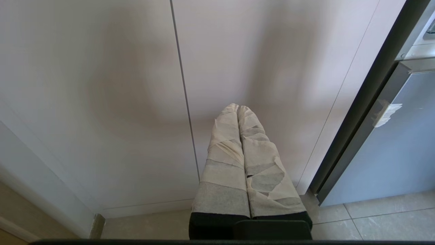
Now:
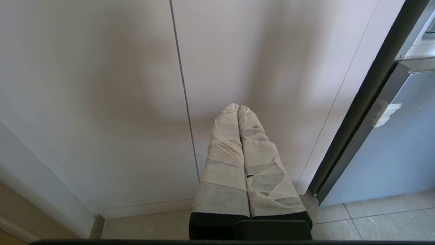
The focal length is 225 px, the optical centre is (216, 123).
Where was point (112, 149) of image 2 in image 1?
[113, 149]
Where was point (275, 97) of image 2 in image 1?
[276, 97]
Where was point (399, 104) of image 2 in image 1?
[400, 105]
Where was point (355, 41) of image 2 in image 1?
[355, 41]
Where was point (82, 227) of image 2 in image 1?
[82, 227]
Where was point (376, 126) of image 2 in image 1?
[376, 126]
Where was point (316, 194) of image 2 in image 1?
[316, 194]
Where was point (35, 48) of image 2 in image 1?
[36, 48]
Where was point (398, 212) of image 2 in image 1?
[398, 213]
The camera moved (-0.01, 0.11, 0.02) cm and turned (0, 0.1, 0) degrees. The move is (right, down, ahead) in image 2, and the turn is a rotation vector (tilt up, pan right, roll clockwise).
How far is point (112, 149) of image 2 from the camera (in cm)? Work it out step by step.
Same point in image 1: (113, 149)
Lens distortion: small
Without the rotation = (113, 149) rotated by (0, -0.1, 0) degrees = (113, 149)
Shift in x = 113 - 112 = 1 px, too small to triangulate
Depth by eye ≈ 71.9 cm
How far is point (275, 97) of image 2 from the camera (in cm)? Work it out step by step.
Same point in image 1: (276, 97)
Lens distortion: small
Without the rotation = (276, 97) rotated by (0, -0.1, 0) degrees = (276, 97)
Shift in x = 276 - 275 = 1 px, too small to triangulate
Depth by eye ≈ 66.2 cm
